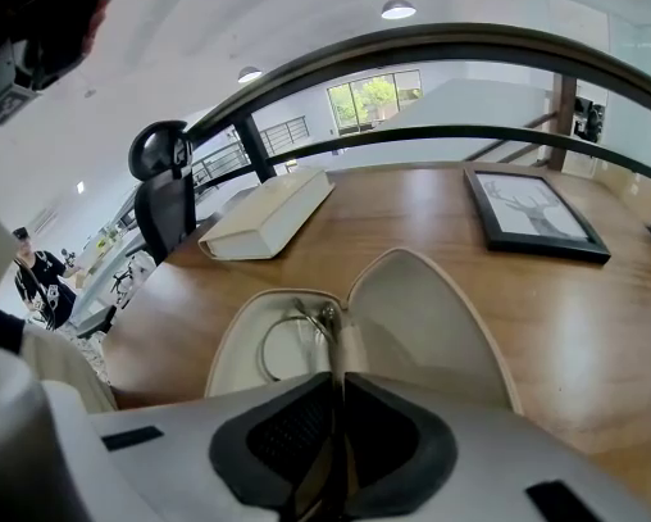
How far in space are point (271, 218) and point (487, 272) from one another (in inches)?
9.33

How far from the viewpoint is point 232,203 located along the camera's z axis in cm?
57.2

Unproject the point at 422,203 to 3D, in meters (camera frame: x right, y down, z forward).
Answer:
(0.130, -0.080, 0.241)

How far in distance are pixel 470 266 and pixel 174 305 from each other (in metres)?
0.386

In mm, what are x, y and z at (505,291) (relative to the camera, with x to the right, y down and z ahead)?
(143, 22, 117)

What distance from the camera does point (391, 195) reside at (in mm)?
280

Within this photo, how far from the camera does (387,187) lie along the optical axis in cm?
30.5

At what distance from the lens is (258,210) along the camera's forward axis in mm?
269

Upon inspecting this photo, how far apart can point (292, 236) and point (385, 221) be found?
13.0 cm

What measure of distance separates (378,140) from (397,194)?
255 millimetres

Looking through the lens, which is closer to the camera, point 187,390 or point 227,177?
point 187,390

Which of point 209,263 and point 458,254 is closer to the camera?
point 458,254

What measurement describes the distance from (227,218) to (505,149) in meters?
2.162

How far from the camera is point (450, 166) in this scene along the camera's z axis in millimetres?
311

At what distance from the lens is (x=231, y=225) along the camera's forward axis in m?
0.271

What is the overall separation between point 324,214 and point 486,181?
9.91 inches

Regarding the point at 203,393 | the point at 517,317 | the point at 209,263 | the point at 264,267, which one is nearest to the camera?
the point at 517,317

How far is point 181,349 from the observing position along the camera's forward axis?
0.189m

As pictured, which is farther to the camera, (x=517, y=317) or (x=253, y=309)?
(x=253, y=309)

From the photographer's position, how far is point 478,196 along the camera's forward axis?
19.7 cm

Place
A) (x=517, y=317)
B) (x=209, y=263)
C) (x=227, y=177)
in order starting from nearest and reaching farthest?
1. (x=517, y=317)
2. (x=209, y=263)
3. (x=227, y=177)

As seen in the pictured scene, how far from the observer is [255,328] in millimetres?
168

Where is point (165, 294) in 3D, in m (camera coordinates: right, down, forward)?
(-0.290, 0.055, 0.299)
